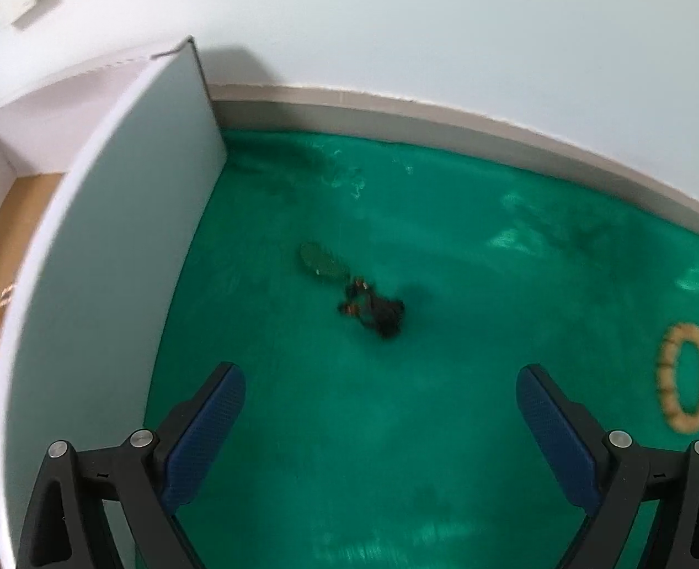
Q1. For this image, determine the depth of the spot at pixel (155, 235). Answer in cm.
A1. 16 centimeters

Q2. Check: the green oval pendant near (322, 261) nearer than 8 centimeters to camera?
A2. No

Q3. Depth to the white box near (106, 259), please. Answer in cm.
A3. 12 centimeters

Q4. What distance separates the spot at pixel (639, 307) from the camera (cm)?
A4. 17 centimeters

Q5. What's the 3D distance the green oval pendant near (322, 261) to the spot at pixel (639, 307) (cm)?
A5. 22 centimeters

Q6. Which has the larger depth value, the spot at pixel (204, 127) or the spot at pixel (606, 26)?
A6. The spot at pixel (204, 127)

Q7. Work out how far the spot at pixel (497, 531) is from the camera's viewpoint. Answer in cm.
A7. 13 centimeters

